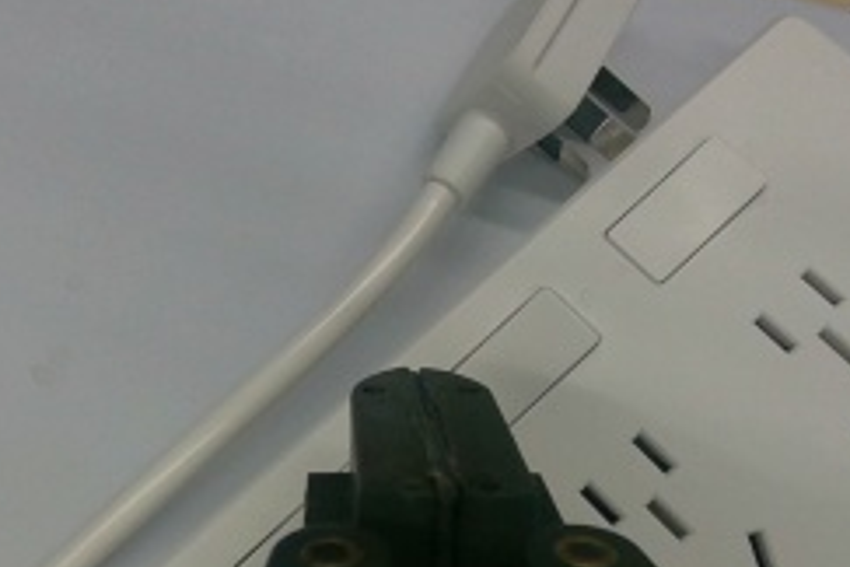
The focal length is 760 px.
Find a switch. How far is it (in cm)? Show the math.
Pixel: (526, 351)
Edges: (503, 327), (555, 379)
Size in pixels = √((555 - 503)² + (379 - 327)²) = 74 px
Physical size ≈ 1.3 cm
Depth = focal length × physical size / size in pixels = 760 × 1.3 / 74 = 13.4 cm
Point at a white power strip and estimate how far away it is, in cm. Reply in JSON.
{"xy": [837, 285], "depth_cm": 13.2}
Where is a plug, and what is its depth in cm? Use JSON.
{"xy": [543, 47], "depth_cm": 13.6}
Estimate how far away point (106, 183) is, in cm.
17.2
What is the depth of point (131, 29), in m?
0.182
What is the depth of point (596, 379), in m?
0.130
